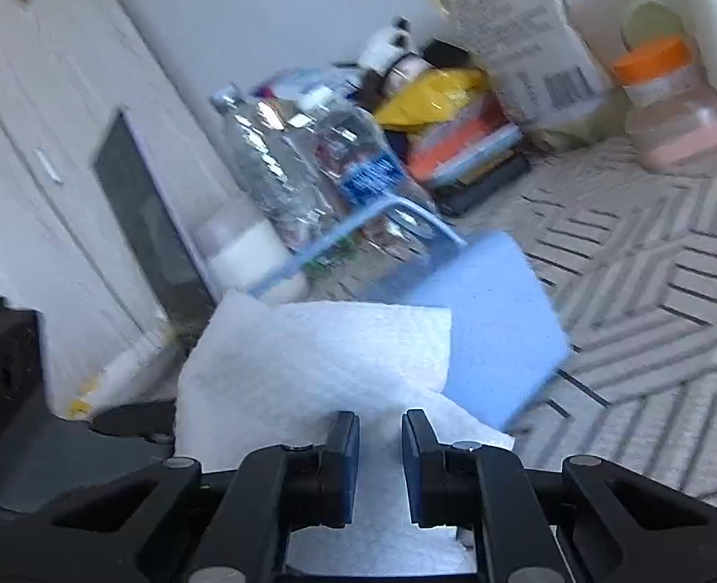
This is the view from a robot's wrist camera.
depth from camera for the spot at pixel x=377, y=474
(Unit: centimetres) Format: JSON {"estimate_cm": 12.8}
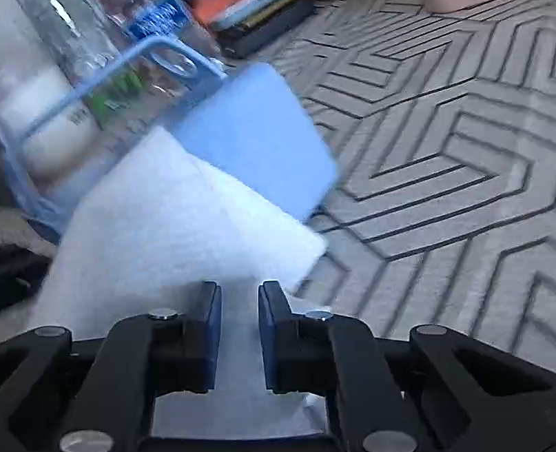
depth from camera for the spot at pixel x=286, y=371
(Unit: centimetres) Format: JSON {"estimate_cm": 9.5}
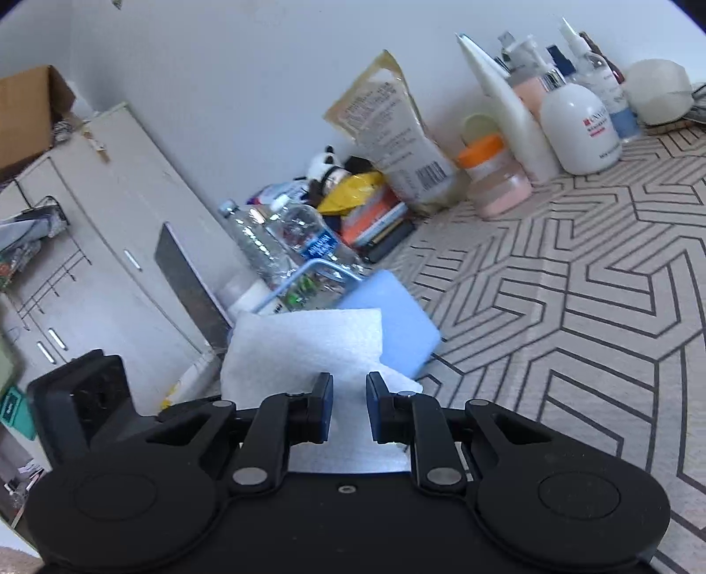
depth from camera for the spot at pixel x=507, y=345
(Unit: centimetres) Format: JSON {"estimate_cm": 17.1}
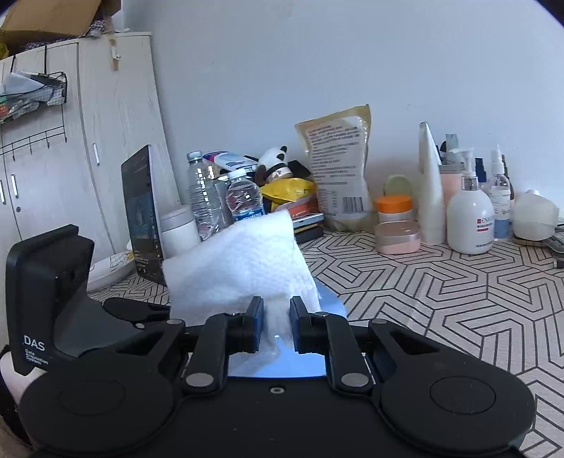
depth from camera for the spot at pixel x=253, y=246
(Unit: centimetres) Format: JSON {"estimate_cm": 14.1}
